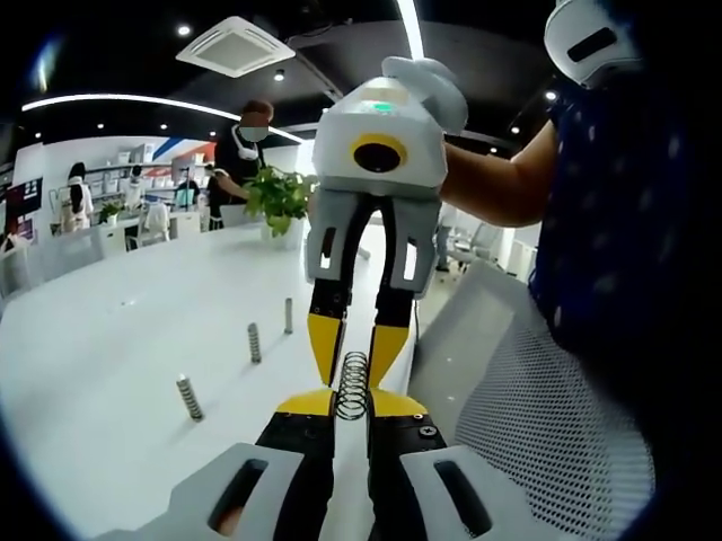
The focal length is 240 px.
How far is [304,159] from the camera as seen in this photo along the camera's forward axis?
521.0 cm

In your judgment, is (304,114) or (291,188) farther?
(304,114)

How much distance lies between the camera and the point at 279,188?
0.78 metres

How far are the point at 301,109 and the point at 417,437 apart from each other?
210.86 inches

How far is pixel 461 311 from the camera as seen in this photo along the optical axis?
12.69 inches

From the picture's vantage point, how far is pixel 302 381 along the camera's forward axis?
27.2 cm

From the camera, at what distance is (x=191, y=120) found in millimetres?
3197

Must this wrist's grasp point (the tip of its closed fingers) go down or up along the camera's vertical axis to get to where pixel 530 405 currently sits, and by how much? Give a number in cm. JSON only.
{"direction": "down", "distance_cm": 3.8}

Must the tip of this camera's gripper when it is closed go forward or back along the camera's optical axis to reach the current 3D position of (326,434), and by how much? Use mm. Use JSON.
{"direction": "back", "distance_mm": 48}

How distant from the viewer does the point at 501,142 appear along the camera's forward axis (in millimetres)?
3625

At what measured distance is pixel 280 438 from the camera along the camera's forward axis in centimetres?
6.1

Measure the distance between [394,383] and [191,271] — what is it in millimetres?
638

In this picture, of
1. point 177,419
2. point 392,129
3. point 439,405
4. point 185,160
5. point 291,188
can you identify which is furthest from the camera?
point 185,160

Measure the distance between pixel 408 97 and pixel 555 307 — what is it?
194 mm

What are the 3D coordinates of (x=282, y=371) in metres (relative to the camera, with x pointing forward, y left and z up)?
(0.283, 0.097, -0.120)

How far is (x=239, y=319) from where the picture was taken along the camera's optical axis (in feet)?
1.27

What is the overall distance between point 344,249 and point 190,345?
308 millimetres

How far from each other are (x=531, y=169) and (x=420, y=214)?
251mm

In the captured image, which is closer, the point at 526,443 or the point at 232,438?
the point at 526,443

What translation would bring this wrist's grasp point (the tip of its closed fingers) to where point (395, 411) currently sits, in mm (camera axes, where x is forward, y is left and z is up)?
(-34, -11, 7)

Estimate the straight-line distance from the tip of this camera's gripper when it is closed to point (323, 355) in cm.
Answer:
3.6

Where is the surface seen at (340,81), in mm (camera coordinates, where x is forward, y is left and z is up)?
(2971, 282, 3284)

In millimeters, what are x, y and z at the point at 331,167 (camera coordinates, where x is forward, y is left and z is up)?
(120, 14, 61)

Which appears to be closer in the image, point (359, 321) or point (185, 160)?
point (359, 321)

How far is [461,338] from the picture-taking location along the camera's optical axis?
291 millimetres

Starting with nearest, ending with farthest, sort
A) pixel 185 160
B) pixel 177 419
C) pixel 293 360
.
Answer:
pixel 177 419
pixel 293 360
pixel 185 160

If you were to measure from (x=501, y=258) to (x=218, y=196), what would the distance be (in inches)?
178.29
